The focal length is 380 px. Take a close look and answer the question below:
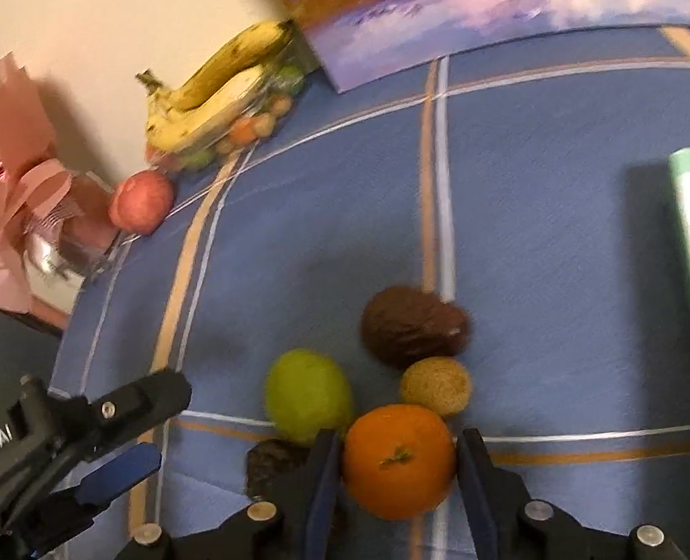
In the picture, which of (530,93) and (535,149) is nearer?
(535,149)

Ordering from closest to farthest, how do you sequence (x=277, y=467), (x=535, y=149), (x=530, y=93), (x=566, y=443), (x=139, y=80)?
1. (x=566, y=443)
2. (x=277, y=467)
3. (x=535, y=149)
4. (x=530, y=93)
5. (x=139, y=80)

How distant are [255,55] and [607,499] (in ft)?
1.352

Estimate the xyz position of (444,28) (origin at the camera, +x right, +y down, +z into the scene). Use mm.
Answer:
(72, -211, 258)

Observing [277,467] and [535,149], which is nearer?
[277,467]

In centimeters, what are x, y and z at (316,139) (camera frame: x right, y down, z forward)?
(-2.5, -11.7, 30.1)

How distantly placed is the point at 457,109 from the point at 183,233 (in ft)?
0.909

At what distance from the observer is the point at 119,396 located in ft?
0.376

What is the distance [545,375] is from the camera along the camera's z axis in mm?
127

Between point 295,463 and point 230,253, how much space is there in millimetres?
184

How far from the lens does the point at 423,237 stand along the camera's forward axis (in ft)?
0.627

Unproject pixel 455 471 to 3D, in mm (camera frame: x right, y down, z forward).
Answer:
(35, 62, 109)

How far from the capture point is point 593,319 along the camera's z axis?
126 millimetres

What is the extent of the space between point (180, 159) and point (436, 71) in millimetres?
283

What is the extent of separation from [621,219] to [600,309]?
46mm

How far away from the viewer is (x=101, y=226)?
0.473m

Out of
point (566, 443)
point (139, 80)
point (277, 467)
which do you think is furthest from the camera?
point (139, 80)

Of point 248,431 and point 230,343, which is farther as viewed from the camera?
point 230,343

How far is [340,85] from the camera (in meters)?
0.324

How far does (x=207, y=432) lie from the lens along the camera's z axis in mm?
214

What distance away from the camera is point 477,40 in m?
0.257

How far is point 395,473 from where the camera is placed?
0.102 meters

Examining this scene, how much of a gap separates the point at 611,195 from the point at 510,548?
157 millimetres
